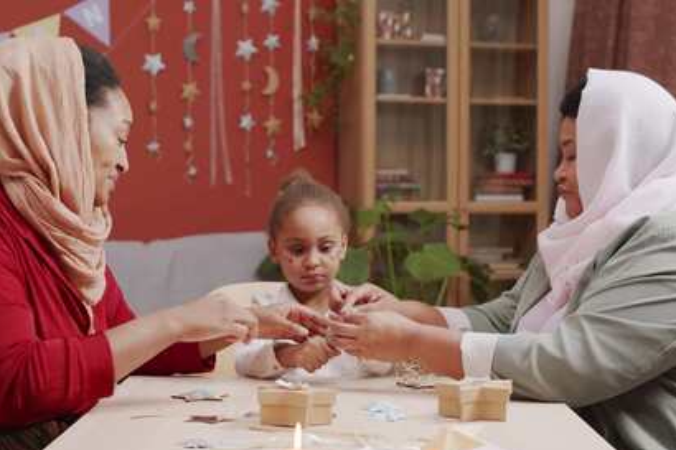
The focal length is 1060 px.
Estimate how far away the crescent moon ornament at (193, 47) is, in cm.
492.6
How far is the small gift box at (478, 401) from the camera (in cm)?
166.2
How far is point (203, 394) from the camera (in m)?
1.868
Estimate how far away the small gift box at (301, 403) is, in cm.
159.9
